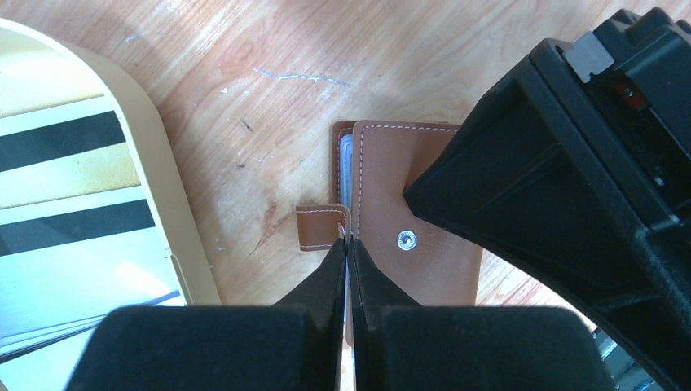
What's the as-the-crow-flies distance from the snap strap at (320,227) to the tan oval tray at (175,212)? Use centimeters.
5.9
